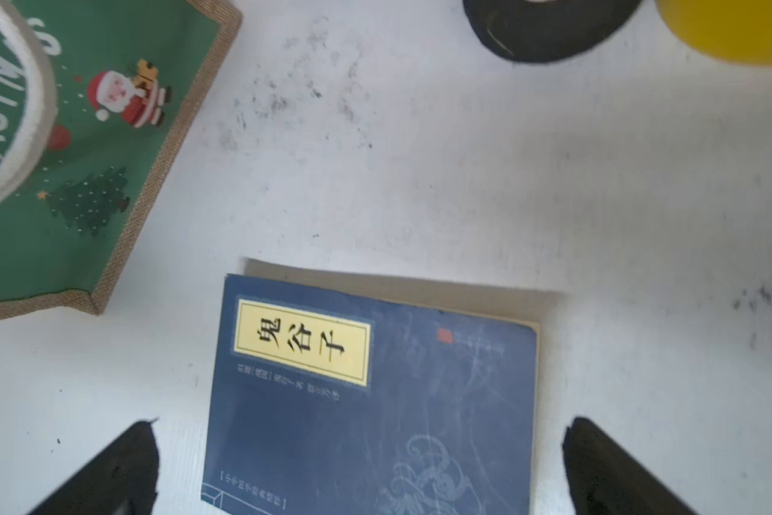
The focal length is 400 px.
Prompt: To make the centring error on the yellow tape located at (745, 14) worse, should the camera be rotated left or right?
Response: left

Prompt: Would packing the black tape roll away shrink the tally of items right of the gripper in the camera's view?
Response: yes

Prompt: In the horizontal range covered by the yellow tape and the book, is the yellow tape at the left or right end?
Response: right

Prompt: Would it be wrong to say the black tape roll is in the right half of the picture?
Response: no

